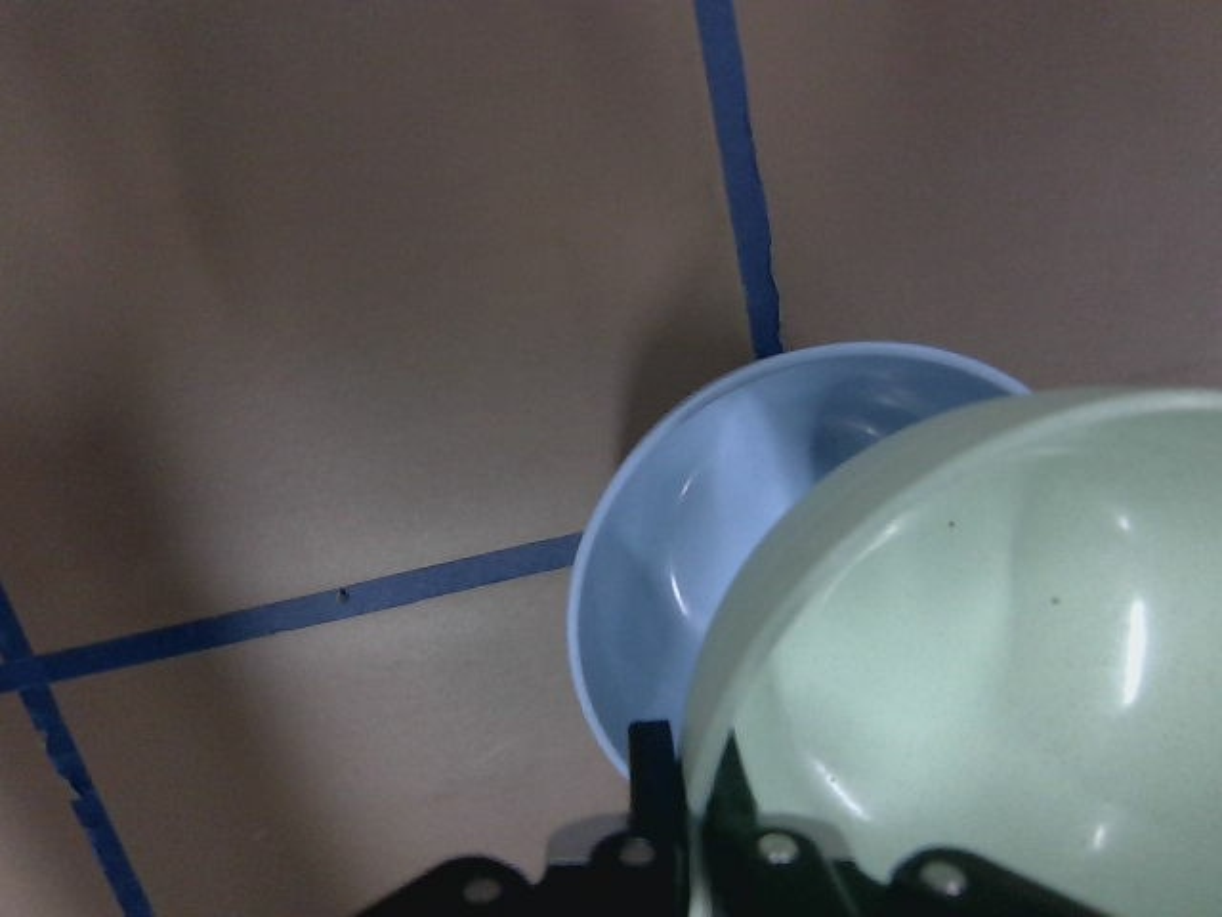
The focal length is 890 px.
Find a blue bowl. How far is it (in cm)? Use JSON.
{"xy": [715, 476], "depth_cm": 25.0}
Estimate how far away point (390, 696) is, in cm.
27.9
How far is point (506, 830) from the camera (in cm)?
29.4
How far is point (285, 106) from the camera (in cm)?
22.9
